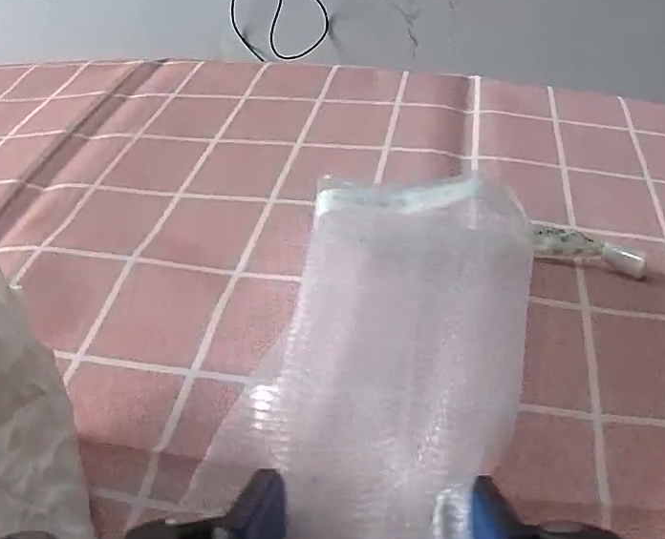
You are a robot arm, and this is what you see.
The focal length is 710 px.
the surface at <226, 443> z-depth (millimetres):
175
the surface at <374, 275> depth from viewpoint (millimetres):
187
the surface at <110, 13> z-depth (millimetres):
1382
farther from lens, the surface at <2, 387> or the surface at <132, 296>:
surface at <132, 296>
